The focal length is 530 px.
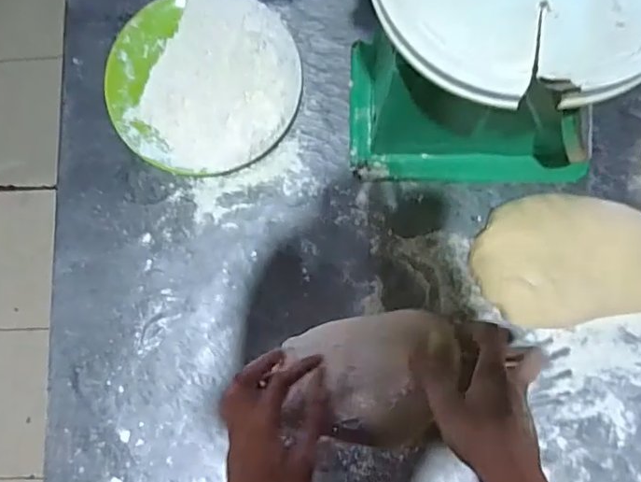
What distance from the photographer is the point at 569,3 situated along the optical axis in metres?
0.37

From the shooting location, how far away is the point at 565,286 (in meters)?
0.57

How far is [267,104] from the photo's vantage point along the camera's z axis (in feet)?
1.99

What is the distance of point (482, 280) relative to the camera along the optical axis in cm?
59.3

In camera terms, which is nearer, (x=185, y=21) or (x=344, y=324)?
(x=344, y=324)

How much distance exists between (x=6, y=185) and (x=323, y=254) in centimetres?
129.2

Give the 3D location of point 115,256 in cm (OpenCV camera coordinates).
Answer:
(-23.7, 1.8, 60.3)

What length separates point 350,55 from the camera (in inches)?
25.67

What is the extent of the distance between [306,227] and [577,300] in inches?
11.67

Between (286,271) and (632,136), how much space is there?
0.42 metres

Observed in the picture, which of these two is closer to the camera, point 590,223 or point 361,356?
point 361,356

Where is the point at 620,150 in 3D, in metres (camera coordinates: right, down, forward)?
(0.337, -0.099, 0.634)

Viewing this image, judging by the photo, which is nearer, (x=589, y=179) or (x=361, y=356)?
(x=361, y=356)

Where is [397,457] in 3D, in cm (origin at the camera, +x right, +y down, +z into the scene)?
(8.3, 23.4, 56.1)

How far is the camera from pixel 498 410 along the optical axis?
1.311 ft

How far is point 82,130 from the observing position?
2.084 feet

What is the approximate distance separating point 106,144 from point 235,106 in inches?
6.46

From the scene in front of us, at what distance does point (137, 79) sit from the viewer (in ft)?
2.07

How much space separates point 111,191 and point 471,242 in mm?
417

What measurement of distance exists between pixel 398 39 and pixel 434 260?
0.28m

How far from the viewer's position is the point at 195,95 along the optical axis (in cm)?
62.5
